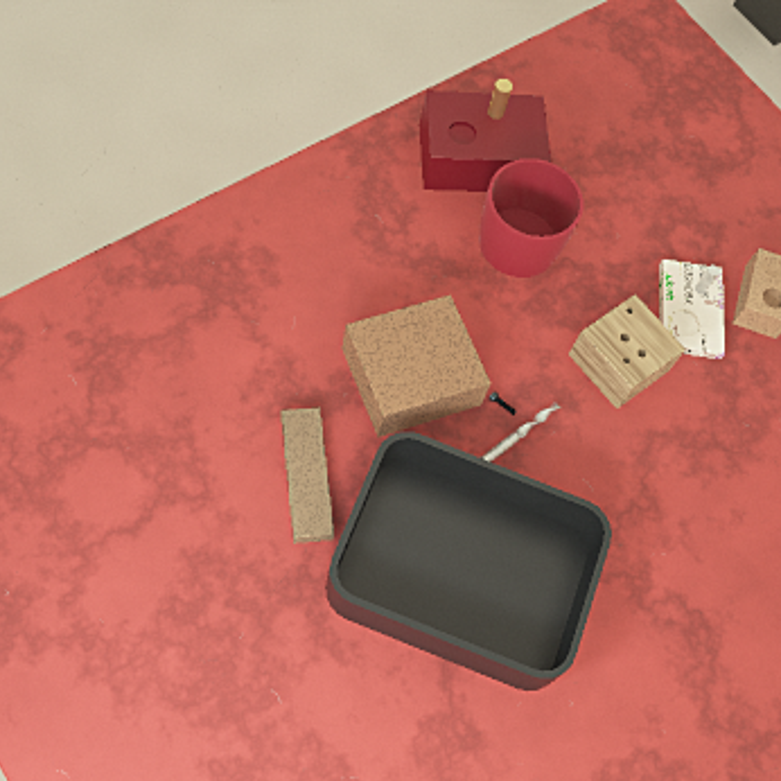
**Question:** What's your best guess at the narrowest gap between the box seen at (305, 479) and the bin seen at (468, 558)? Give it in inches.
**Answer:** 0.3

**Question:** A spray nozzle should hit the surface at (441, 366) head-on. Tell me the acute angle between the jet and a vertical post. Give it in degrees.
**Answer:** 0

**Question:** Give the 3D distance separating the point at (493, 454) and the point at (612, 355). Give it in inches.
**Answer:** 5.3

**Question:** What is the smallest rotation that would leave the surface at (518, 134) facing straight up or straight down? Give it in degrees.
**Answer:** 0

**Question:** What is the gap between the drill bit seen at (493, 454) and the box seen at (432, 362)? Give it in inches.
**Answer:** 1.5

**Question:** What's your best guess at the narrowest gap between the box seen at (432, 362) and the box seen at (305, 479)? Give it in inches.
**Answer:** 1.6

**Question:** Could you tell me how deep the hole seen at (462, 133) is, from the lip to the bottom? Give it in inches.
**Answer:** 0.2

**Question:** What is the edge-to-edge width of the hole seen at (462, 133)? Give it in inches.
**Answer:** 1.1

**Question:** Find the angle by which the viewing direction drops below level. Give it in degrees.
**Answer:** 64

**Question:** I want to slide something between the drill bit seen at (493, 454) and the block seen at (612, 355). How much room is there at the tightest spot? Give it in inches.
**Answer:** 1.8

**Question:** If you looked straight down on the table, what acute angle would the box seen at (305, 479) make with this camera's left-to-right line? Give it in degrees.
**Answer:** 83

